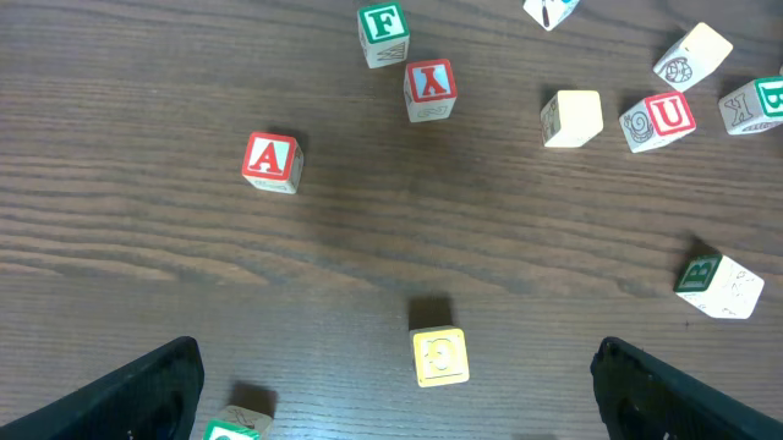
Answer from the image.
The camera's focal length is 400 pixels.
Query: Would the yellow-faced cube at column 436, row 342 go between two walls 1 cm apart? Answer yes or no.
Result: No
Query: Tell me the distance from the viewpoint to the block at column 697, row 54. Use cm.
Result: 28.1 cm
